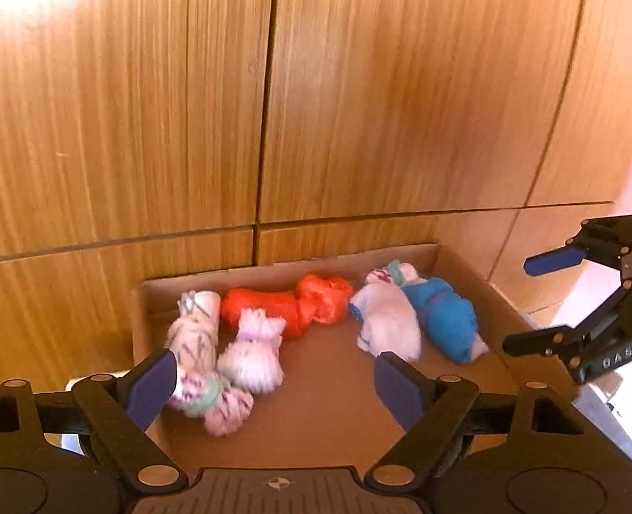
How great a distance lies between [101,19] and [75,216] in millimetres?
148

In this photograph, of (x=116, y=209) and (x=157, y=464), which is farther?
(x=116, y=209)

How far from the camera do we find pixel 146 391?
0.324 ft

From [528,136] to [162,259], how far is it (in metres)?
0.394

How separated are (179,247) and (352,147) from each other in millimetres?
164

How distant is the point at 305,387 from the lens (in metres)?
0.297

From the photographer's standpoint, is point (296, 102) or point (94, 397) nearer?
point (94, 397)

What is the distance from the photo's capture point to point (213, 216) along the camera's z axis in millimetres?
307

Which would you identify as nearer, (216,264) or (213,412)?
(213,412)

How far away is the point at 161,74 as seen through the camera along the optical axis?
22.4cm

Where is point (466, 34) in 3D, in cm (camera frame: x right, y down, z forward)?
(12.9, -18.4, 27.4)

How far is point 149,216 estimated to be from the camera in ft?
0.933

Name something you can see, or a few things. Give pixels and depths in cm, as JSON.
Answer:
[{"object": "cardboard box", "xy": [333, 417], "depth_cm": 27.9}]

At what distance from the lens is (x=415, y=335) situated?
325 mm

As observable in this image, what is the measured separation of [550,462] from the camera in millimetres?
56

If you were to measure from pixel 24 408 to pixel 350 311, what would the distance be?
1.034ft

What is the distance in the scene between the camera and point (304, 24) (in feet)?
0.768

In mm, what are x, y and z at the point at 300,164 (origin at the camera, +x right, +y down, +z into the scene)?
(-12, -72, 304)
